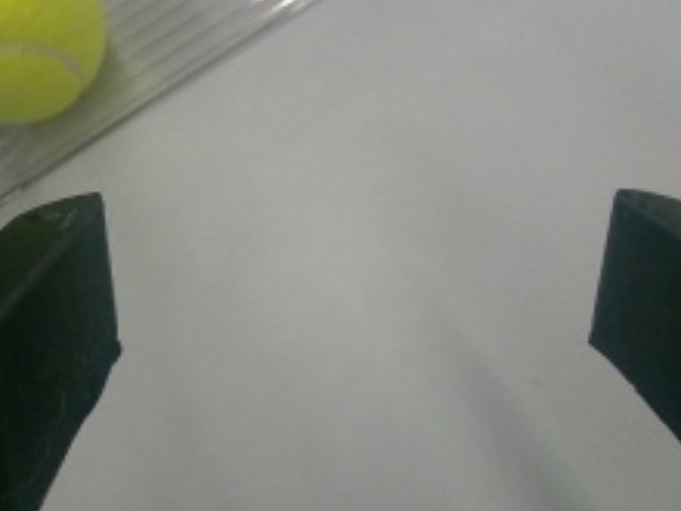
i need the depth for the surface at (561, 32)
218 mm
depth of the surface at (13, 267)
77 mm
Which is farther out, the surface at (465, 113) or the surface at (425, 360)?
The surface at (465, 113)
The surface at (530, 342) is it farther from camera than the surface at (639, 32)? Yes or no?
No
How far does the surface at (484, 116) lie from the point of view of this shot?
211 mm
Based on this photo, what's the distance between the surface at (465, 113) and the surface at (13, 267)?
163 mm
